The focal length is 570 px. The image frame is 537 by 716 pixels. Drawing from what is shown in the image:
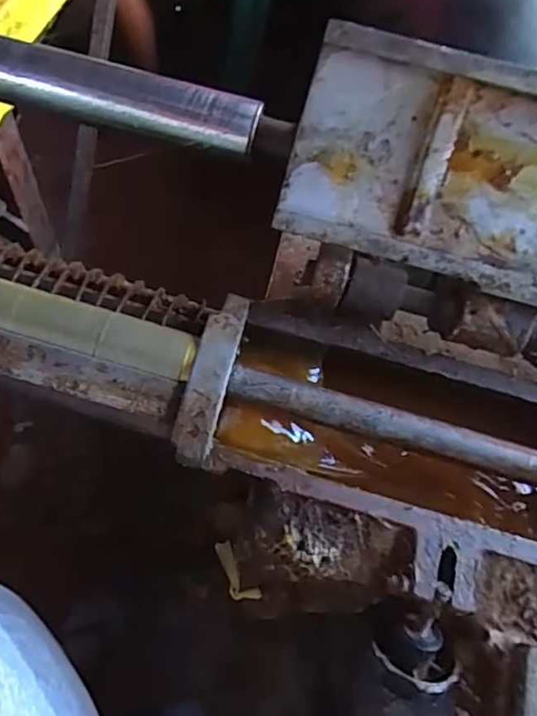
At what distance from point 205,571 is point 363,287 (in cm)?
97.5

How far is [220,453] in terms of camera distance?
337 millimetres

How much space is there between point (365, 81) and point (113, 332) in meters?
0.202

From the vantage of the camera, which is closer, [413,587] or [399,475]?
[413,587]

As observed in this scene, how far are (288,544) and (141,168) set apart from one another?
1.499 metres

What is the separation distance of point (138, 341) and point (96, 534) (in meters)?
0.958

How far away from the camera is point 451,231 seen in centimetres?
33.8

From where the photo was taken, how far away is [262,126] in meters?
0.349

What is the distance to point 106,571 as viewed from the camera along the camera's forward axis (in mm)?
1163

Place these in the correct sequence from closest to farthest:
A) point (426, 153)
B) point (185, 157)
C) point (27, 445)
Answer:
1. point (426, 153)
2. point (27, 445)
3. point (185, 157)

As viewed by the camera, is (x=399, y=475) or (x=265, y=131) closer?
(x=265, y=131)

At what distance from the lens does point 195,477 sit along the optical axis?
47.23 inches

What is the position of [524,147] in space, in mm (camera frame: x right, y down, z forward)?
(141, -117, 329)

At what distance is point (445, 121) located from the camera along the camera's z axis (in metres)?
0.321

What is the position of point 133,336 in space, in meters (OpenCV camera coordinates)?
(-0.083, -0.013, 0.342)

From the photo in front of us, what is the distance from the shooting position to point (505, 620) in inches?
13.73

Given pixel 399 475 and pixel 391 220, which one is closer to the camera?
pixel 391 220

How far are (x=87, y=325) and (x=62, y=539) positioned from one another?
97.7 centimetres

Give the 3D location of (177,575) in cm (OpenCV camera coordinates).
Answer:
(-18.9, 44.3, 117.6)

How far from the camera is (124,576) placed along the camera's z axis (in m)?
1.165

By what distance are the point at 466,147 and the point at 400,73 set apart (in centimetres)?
5.7

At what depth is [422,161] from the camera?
13.03 inches

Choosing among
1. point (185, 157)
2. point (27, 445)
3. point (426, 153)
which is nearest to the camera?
point (426, 153)
